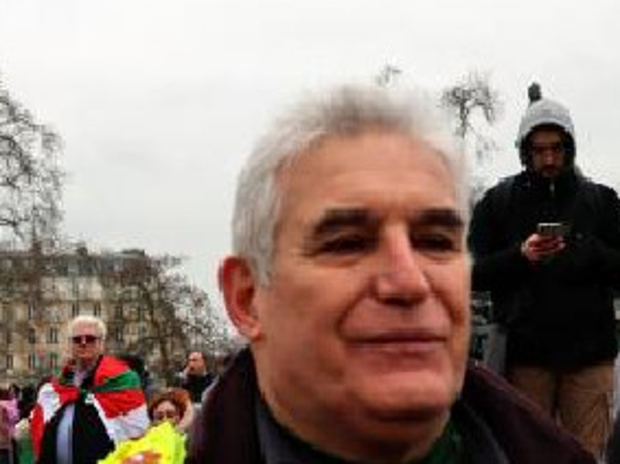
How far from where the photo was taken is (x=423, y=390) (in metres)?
1.97

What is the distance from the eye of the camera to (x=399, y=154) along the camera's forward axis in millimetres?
2123

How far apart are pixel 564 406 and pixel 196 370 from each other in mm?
9242

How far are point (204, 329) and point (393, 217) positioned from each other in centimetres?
6277

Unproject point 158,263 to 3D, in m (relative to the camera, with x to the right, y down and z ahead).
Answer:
(-7.87, 1.65, 64.51)

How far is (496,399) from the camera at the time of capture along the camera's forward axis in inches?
88.7

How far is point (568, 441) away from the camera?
85.4 inches

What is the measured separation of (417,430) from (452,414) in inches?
11.2

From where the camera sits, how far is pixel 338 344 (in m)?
2.02

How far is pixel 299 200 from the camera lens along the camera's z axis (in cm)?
210

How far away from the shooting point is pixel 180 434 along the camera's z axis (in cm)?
219

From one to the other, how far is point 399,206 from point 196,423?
516 millimetres

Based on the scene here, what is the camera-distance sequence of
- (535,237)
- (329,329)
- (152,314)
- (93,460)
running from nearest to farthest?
(329,329) < (535,237) < (93,460) < (152,314)

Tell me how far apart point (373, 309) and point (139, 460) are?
46 centimetres

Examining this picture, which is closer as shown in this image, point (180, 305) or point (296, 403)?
point (296, 403)

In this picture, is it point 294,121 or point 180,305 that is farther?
point 180,305

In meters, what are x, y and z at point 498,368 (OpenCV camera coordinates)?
(0.89, 0.66, 6.08)

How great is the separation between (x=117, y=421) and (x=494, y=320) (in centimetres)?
316

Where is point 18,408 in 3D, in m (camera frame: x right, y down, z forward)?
(-5.44, 3.31, 22.77)

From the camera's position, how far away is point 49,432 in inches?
326

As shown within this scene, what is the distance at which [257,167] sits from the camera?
7.19ft

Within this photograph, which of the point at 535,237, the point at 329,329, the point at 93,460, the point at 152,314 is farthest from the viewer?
the point at 152,314

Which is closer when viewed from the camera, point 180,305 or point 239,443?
point 239,443
